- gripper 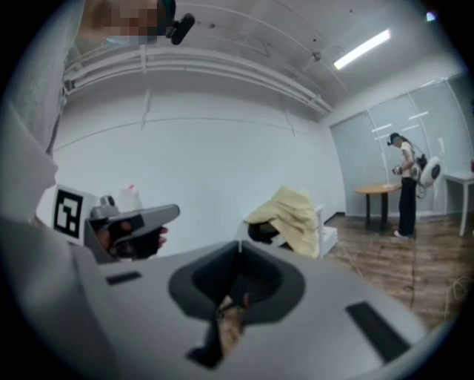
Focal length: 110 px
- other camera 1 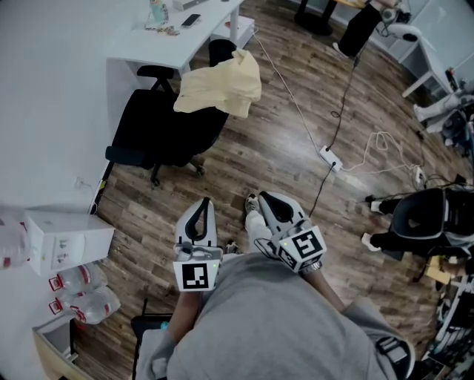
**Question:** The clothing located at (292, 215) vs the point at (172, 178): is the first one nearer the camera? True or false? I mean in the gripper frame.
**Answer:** true

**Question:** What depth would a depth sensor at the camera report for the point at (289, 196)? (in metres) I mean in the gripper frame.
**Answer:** 0.37 metres

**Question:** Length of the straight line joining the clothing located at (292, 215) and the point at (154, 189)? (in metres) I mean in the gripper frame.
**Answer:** 1.29 metres

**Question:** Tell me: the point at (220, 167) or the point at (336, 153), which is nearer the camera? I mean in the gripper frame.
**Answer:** the point at (220, 167)

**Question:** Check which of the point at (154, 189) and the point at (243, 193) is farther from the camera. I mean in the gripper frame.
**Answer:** the point at (243, 193)

